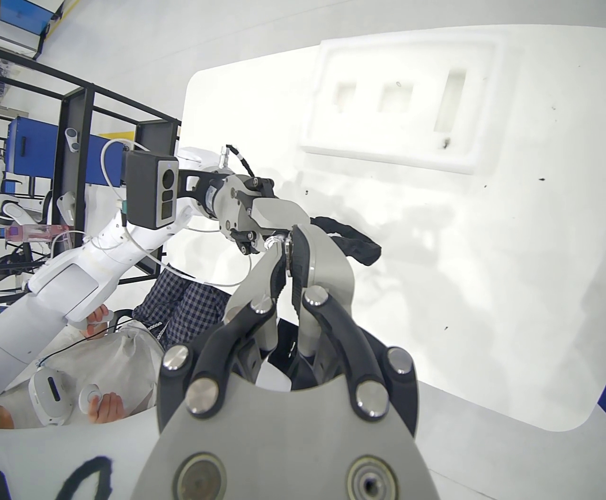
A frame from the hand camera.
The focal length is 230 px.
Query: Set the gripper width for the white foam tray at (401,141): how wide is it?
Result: about 29.5 centimeters
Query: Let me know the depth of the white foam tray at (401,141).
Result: about 36.2 centimeters
